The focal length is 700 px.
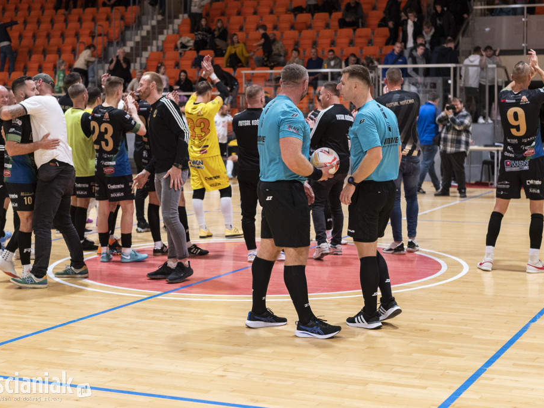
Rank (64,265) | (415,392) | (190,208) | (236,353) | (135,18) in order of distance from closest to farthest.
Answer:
(415,392), (236,353), (64,265), (190,208), (135,18)

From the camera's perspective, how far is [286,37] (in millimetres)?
20001

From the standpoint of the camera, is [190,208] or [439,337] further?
[190,208]

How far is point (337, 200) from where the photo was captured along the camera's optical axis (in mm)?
8456

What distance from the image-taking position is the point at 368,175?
514 centimetres

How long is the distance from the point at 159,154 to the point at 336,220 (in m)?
2.59

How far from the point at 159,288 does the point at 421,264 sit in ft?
9.74

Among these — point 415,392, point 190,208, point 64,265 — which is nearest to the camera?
point 415,392

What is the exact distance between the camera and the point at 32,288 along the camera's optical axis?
677 cm

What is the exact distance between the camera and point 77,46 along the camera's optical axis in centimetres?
2204

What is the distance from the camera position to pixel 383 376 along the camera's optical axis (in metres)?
4.31

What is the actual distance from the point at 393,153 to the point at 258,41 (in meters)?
15.6

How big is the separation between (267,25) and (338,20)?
232 centimetres

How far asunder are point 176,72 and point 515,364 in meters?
17.4

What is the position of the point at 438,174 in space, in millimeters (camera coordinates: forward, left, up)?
(17262, -4083, 734)

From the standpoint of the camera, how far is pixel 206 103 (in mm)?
8685

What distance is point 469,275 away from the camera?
7280mm

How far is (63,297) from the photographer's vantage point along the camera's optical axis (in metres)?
6.44

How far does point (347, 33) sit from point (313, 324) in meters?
15.4

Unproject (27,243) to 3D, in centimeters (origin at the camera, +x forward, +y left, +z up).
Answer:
(679, 237, -38)

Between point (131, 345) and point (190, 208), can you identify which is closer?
point (131, 345)

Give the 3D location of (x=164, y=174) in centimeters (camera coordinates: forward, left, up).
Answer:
(682, 105, 28)

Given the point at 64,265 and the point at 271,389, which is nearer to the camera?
the point at 271,389
